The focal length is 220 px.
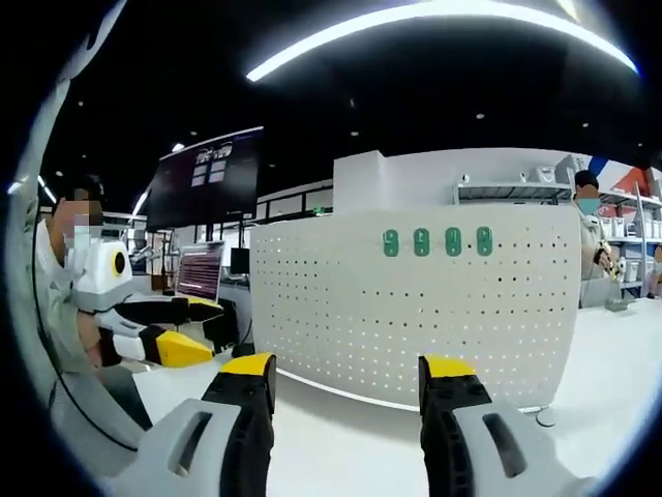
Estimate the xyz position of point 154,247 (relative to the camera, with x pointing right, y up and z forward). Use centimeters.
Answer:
(-355.2, 12.8, 302.3)

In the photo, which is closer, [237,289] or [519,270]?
[519,270]

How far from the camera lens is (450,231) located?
31.0 centimetres

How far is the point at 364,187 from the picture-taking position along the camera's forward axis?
289.9 cm

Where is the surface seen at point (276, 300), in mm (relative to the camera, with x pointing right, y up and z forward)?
(-152, -107, 486)

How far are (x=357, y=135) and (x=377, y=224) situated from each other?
2615 mm

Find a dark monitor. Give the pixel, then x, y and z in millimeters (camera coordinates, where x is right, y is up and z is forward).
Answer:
[202,192], at (-517, 232, 667)

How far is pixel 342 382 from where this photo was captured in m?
0.397

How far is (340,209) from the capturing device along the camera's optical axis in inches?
120.39

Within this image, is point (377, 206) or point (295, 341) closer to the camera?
point (295, 341)

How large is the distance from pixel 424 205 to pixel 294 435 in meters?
2.831

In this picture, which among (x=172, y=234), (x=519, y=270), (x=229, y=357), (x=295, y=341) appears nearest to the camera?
(x=519, y=270)

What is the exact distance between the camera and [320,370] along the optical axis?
16.71 inches

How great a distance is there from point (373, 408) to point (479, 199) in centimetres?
268.7

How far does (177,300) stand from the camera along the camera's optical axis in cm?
19.8

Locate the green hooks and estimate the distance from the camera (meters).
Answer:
(421, 242), 0.333 meters

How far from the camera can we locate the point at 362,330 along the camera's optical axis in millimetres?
380

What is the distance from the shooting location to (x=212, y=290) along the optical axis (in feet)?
2.249

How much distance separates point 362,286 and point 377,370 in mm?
162
